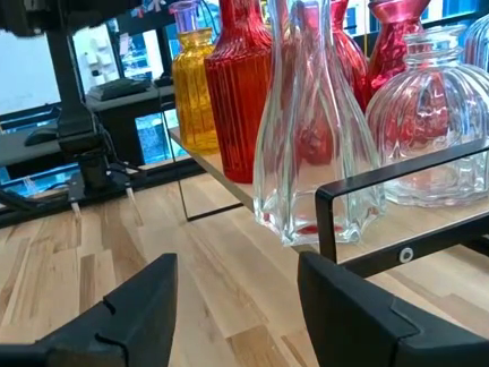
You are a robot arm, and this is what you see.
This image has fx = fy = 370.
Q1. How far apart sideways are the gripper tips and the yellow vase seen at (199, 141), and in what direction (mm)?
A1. From here, 16 millimeters to the left.

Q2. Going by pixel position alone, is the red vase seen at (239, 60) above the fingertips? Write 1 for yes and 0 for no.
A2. 1.

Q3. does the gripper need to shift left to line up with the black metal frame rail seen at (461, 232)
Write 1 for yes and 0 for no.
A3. 0

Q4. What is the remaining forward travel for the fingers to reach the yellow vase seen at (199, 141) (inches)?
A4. Close to 10.6 inches.

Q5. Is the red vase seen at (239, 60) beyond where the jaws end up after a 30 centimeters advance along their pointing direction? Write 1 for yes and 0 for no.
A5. 0

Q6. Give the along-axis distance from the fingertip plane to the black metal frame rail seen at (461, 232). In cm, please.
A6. Approximately 5.7 centimeters.

